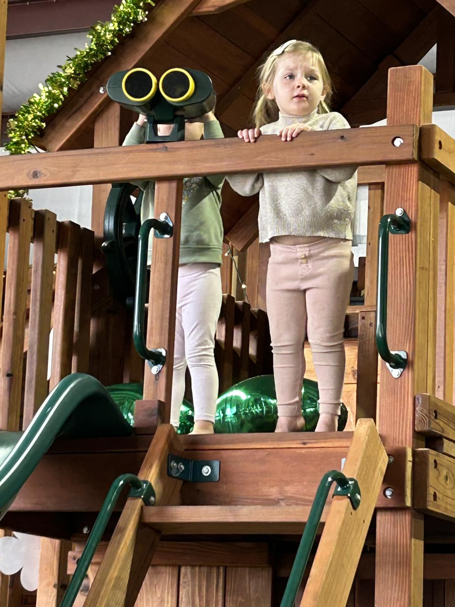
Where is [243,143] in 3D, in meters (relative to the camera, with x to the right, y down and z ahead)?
(0.04, -0.44, 3.56)

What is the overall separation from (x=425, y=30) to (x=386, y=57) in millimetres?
222

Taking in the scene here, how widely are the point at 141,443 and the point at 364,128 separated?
105 centimetres

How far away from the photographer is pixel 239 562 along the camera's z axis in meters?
4.38

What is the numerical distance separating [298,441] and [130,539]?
54 cm

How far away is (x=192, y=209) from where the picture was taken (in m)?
4.41

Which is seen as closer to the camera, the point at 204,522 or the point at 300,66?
the point at 204,522

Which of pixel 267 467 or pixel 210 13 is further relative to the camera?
pixel 210 13

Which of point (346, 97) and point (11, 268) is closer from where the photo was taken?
point (11, 268)

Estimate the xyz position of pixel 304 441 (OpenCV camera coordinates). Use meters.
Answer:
(0.20, 0.36, 3.42)

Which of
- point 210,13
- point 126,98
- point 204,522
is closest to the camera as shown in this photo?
point 204,522

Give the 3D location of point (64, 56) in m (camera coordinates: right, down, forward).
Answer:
(-1.19, -1.81, 9.38)

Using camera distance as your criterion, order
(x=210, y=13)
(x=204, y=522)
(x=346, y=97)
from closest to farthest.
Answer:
(x=204, y=522), (x=210, y=13), (x=346, y=97)

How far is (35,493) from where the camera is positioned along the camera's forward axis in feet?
12.1

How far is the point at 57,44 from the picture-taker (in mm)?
9280

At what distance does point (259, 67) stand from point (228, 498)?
2.39 meters

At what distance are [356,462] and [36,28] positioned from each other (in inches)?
247

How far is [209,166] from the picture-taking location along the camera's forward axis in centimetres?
359

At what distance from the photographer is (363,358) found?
14.1 ft

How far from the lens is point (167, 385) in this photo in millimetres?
3620

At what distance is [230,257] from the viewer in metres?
5.97

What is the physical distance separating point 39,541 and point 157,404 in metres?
1.69

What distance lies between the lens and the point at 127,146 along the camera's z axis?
12.2ft
